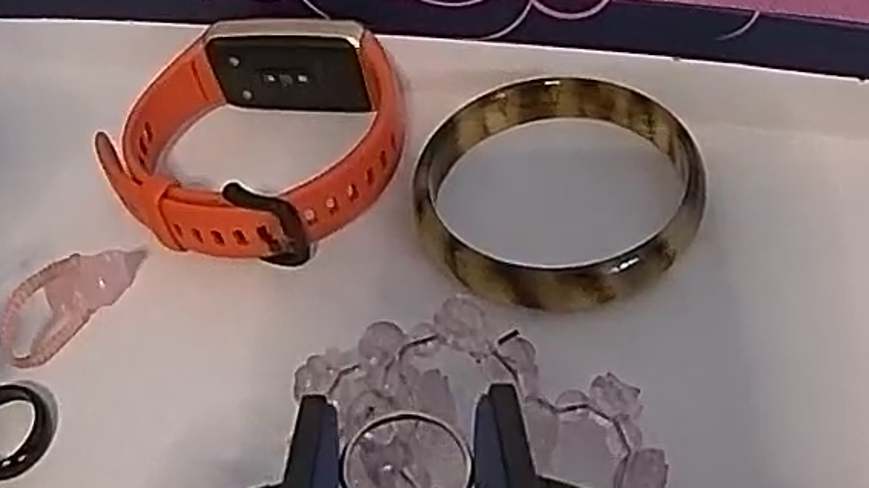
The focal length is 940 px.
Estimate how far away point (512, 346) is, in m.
0.170
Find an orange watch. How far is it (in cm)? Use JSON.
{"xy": [287, 68], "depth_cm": 22.7}
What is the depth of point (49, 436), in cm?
17.9
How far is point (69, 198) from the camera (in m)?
0.229
